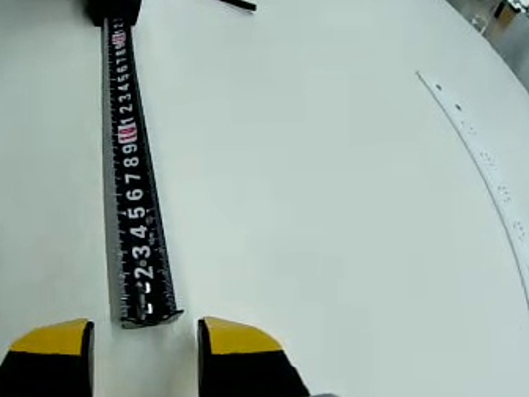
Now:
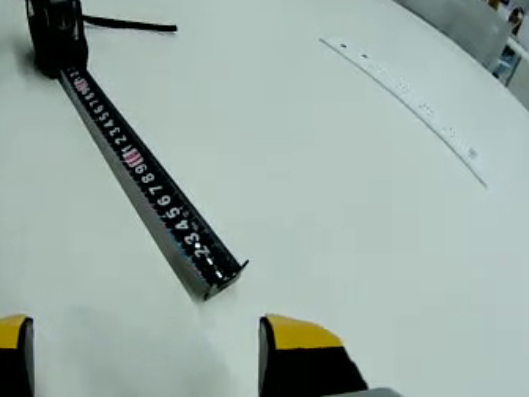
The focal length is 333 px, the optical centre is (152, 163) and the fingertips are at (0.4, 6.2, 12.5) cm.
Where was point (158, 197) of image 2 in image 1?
[130, 188]
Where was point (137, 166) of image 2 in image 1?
[127, 144]
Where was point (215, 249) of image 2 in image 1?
[159, 276]
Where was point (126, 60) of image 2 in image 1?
[188, 26]
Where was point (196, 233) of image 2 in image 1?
[148, 248]
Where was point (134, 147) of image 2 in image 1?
[135, 121]
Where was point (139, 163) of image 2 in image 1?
[131, 141]
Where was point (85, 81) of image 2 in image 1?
[125, 35]
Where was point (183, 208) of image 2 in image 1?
[149, 212]
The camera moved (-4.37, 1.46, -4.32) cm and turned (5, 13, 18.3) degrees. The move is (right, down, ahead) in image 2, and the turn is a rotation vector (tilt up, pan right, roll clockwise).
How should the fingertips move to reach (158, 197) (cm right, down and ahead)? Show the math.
Match in image 1: (130, 188)
Lens distortion: small
Without the rotation = (130, 188) rotated by (-5, -13, -18.3) degrees = (67, 237)
Shift in x = 67 − 158 = -91 px
Pixels from centre = 67 − 152 = -85 px
Depth = (focal length × move right − pixels from centre × move ahead) ÷ shift = (333 × (-4.37) − (-85) × (-4.32)) ÷ (-91) = (-1455.21 − 367.2) ÷ (-91) = -1822.41 ÷ (-91) = 20.0 cm
Right of the camera = (x − centre x) × depth ÷ focal length = (158 − 152) × 20.0 ÷ 333 = 0.4 cm
Down from the camera = (y − centre y) × depth ÷ focal length = (197 − 163) × 20.0 ÷ 333 = 2.0 cm
Offset = (right, down, depth) − fingertips = (0.4, 2.0, 20.0) − (0.4, 6.2, 12.5) = (0.0, -4.2, 7.5) cm
Would the fingertips close on that exact spot? no
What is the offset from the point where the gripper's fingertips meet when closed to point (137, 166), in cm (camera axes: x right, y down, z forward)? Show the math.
Match in image 1: (127, 144)
Lens distortion: small
Without the rotation = (127, 144) rotated by (-5, -13, -18.3) degrees = (49, 194)
Shift in x = 49 − 137 = -88 px
Pixels from centre = 49 − 152 = -103 px
Depth = (focal length × move right − pixels from centre × move ahead) ÷ shift = (333 × (-4.37) − (-103) × (-4.32)) ÷ (-88) = (-1455.21 − 444.96) ÷ (-88) = -1900.17 ÷ (-88) = 21.6 cm
Right of the camera = (x − centre x) × depth ÷ focal length = (137 − 152) × 21.6 ÷ 333 = -1.0 cm
Down from the camera = (y − centre y) × depth ÷ focal length = (166 − 163) × 21.6 ÷ 333 = 0.2 cm
Offset = (right, down, depth) − fingertips = (-1.0, 0.2, 21.6) − (0.4, 6.2, 12.5) = (-1.4, -6.0, 9.1) cm
Would the fingertips close on that exact spot? no
